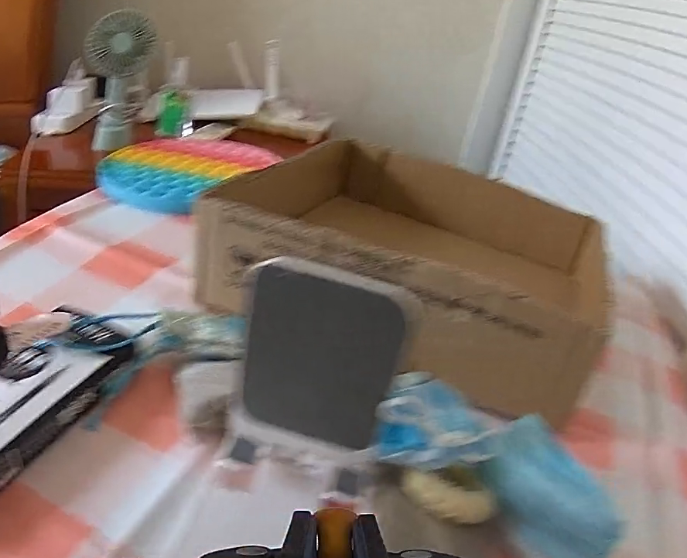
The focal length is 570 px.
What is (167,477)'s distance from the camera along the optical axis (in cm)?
24.9

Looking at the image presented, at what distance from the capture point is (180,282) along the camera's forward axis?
0.407 metres

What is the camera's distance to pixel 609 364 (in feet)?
1.350

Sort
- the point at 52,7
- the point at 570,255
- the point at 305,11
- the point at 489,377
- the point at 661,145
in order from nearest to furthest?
1. the point at 489,377
2. the point at 570,255
3. the point at 661,145
4. the point at 52,7
5. the point at 305,11

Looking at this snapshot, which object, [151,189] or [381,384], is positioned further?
[151,189]

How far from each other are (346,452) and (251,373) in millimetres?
55

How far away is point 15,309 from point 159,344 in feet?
0.414

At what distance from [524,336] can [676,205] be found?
1.270 ft

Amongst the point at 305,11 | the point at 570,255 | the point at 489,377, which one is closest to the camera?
the point at 489,377

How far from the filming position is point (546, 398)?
1.018ft

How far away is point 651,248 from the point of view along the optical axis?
1.955ft

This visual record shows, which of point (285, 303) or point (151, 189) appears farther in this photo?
point (151, 189)

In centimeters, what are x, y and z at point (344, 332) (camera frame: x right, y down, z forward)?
(0.0, 2.0, 21.5)

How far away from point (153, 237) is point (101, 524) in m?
0.286

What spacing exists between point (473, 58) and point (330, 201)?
68.3 centimetres

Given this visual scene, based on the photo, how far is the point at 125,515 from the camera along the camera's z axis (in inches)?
8.85

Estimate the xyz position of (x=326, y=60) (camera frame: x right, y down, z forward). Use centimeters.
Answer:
(-3.2, -42.4, 105.8)

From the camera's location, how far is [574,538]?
0.207 metres

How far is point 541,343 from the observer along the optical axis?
0.299 metres

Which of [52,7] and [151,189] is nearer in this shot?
[151,189]

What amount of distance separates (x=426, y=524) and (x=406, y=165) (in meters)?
0.384

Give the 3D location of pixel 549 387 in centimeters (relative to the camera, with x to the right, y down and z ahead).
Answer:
(11.7, 5.8, 30.7)

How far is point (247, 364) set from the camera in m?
0.231
